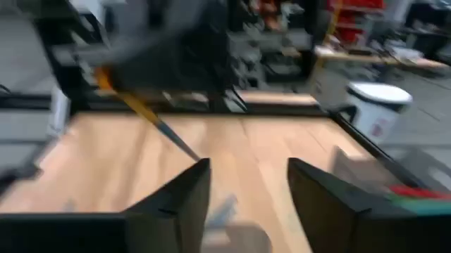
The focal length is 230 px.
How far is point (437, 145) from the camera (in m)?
2.407
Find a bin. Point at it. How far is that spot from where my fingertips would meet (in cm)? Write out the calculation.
Where the fingertips would meet: at (248, 166), depth ≈ 10.9 cm
Bin: at (381, 100), depth ≈ 174.7 cm
Ahead = object depth - fingertip depth = 174.7 - 10.9 = 163.8 cm
Right of the fingertips ≈ 119.1 cm
Down from the fingertips ≈ -23.1 cm
Distance = √(ahead² + right² + down²) = √(163.8² + 119.1² + (-23.1)²) = 203.8 cm
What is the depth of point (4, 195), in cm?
34.4
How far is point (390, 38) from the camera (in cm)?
298.7
